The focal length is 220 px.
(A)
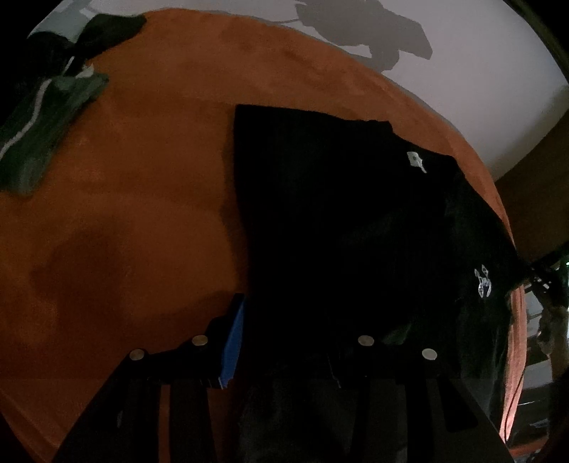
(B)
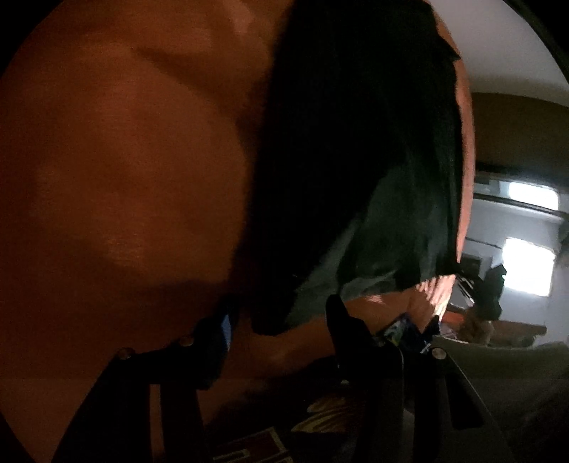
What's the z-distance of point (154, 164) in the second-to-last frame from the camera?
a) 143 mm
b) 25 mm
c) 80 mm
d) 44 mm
a
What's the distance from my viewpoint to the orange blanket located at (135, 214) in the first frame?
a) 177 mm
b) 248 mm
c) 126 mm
c
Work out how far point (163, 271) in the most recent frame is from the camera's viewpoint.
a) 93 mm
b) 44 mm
a
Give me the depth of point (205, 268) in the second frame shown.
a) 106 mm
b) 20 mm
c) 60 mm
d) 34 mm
a
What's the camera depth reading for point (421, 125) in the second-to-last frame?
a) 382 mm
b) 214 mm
a
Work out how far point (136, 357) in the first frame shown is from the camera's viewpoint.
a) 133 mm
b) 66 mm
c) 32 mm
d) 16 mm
b
